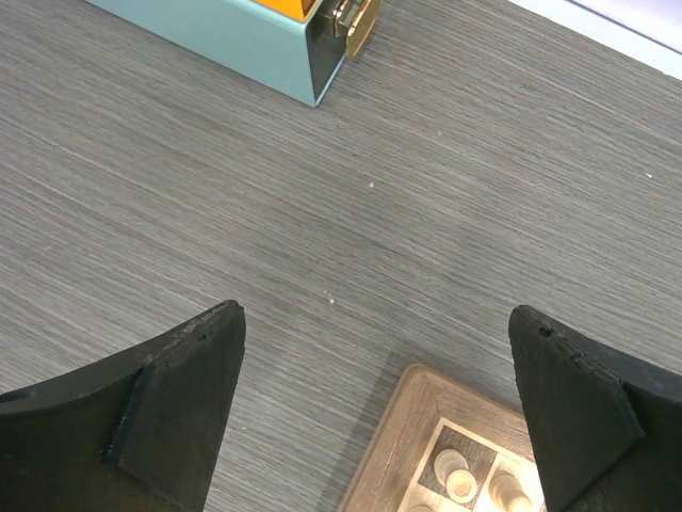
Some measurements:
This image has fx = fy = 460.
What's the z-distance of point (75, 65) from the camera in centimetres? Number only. 29.5
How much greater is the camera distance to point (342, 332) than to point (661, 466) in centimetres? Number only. 19.6
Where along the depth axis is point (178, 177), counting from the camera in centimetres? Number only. 27.9
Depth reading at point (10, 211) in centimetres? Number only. 28.0
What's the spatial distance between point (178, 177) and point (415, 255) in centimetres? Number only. 14.6
